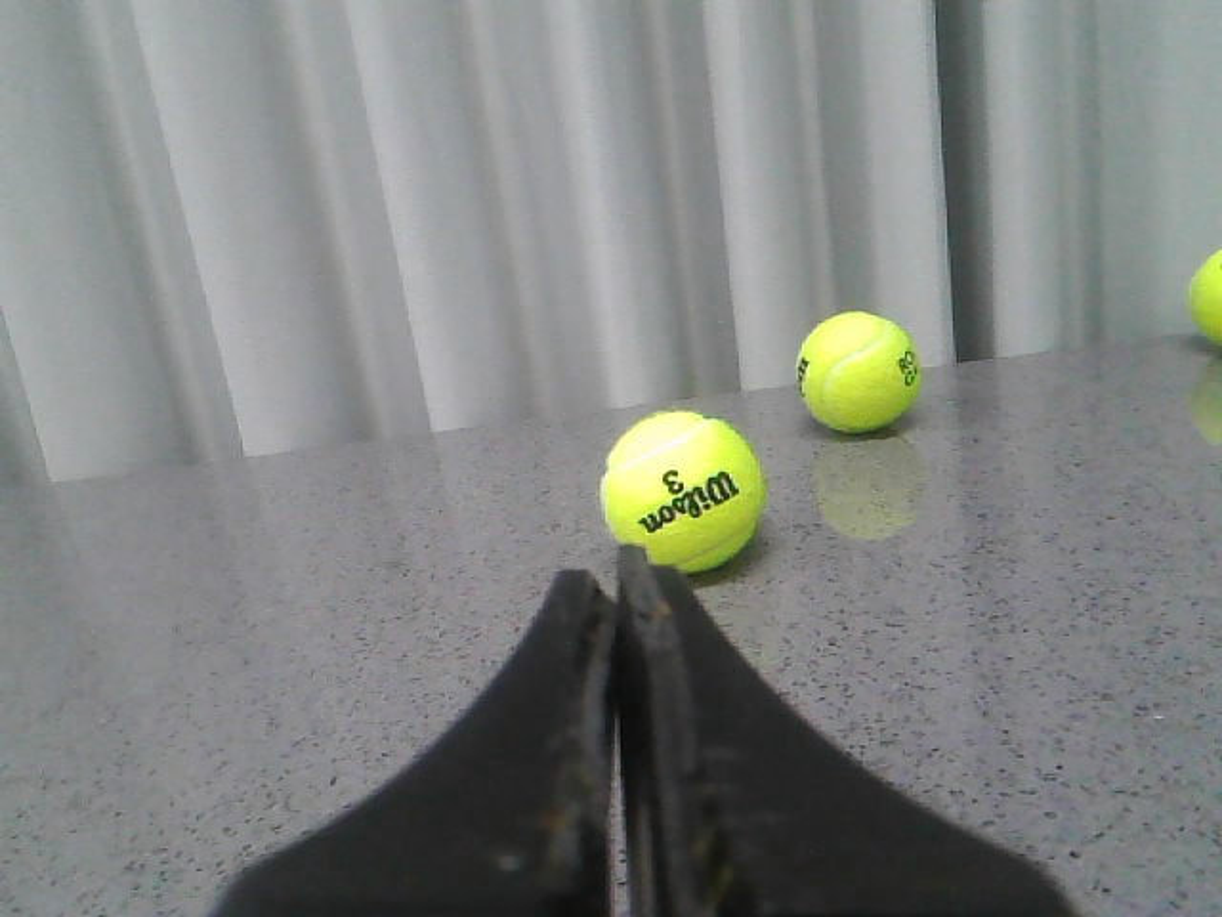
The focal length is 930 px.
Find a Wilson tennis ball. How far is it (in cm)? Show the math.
Location: (684, 491)
Opposite edges: (606, 467), (759, 513)
Size in pixels = √((759 - 606)² + (513 - 467)²) = 160 px
Real size ≈ 6.5 cm
Depth = focal length × real size / size in pixels = 930 × 6.5 / 160 = 37.8 cm
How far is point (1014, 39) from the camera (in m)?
0.59
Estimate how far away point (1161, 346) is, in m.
0.60
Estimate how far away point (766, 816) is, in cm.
6.6
